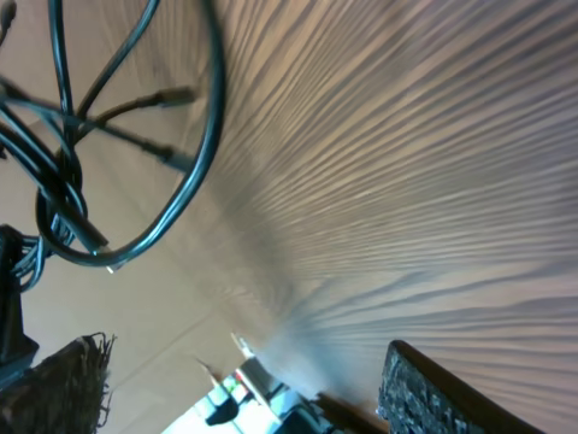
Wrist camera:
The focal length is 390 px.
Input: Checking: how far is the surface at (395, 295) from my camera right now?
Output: 23.0 cm
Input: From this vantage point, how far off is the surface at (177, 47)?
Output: 24.4 cm
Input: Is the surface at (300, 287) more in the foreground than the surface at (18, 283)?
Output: no
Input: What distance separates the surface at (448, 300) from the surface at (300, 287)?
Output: 17.3 cm
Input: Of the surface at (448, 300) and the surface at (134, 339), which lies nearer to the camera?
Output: the surface at (448, 300)
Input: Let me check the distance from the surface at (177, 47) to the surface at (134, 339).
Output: 80.8 cm
